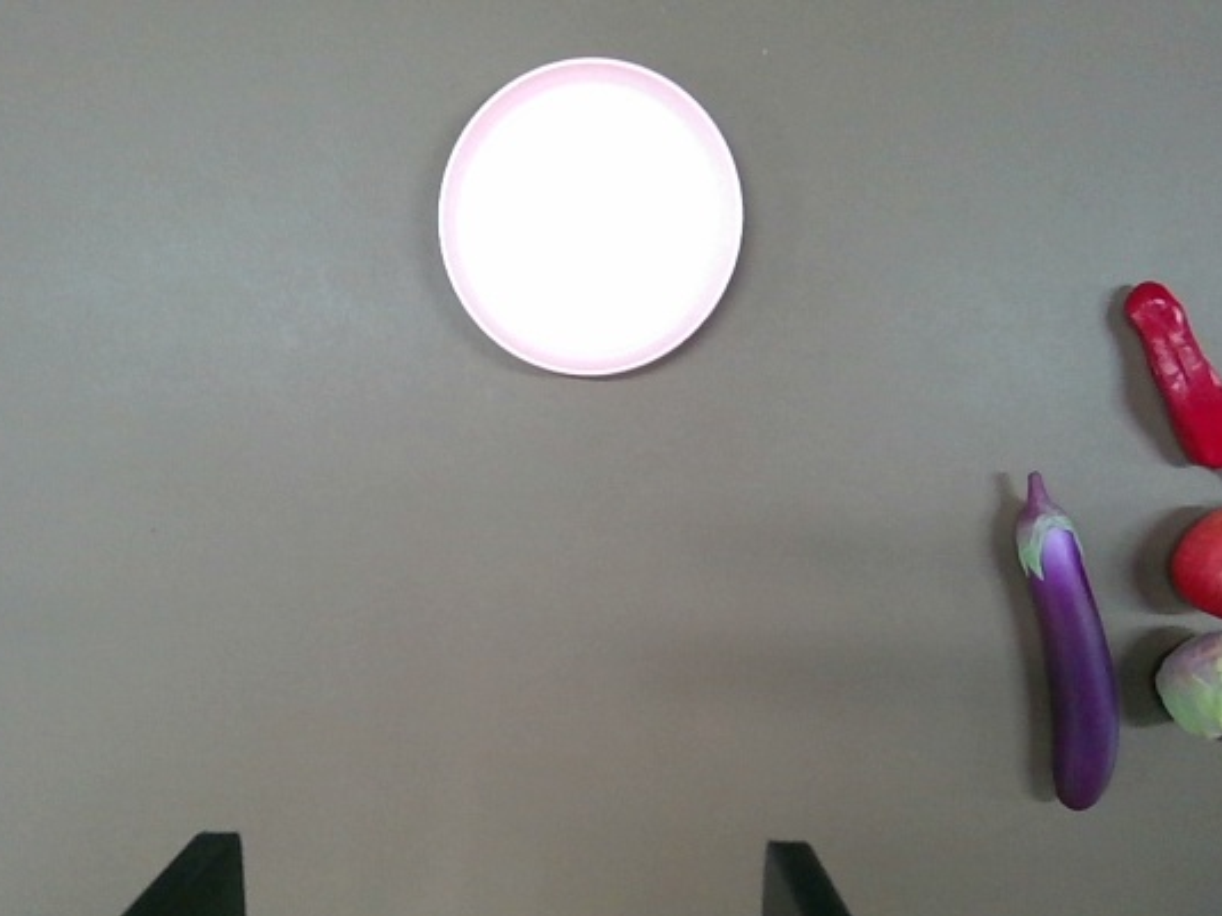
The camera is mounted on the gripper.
Set the gripper width for the pink plate: how wide is it? Answer: 19.6 cm
How far apart are the pepper at pixel (1216, 423) and the pink plate at pixel (590, 188) in real space, point to point? Answer: 44.2 cm
